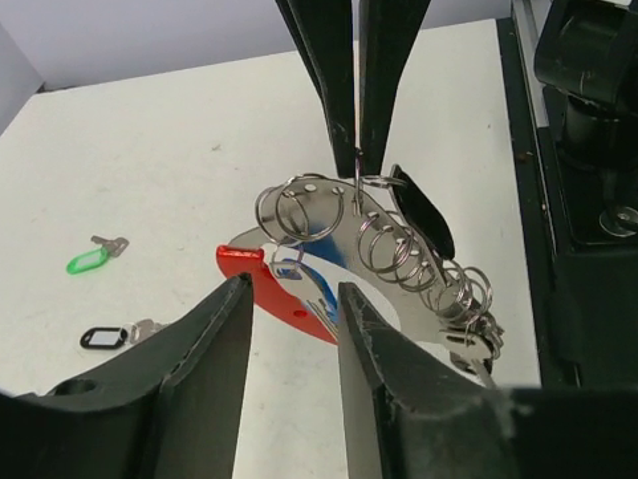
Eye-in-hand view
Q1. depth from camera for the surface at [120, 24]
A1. 74.9 cm

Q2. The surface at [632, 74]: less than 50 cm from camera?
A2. yes

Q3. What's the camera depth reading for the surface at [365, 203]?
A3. 18.2 cm

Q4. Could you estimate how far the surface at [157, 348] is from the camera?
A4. 9.3 cm

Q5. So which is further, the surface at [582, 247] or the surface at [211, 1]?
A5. the surface at [211, 1]

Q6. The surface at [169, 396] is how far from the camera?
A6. 7.1 cm

